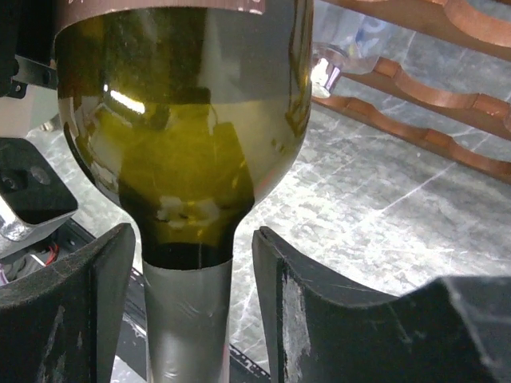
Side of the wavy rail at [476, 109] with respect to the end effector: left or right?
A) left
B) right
B) right
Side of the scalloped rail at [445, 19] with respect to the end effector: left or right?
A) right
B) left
A) right
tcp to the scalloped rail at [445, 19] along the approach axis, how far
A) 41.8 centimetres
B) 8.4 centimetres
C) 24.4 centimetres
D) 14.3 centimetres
D) 14.3 centimetres
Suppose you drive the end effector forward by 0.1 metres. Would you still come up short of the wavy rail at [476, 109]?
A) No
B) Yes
B) Yes
